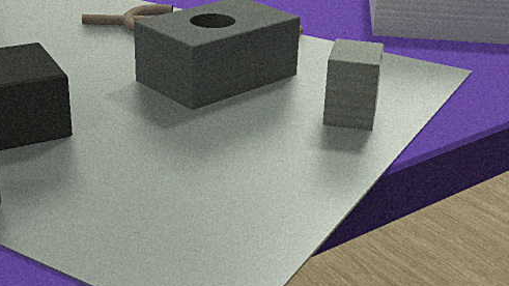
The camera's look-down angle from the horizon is 27 deg.
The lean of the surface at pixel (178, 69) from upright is 0 deg.
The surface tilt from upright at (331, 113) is 0 deg.
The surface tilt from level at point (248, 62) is 90 deg.
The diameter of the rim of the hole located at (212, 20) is 0.9 inches.
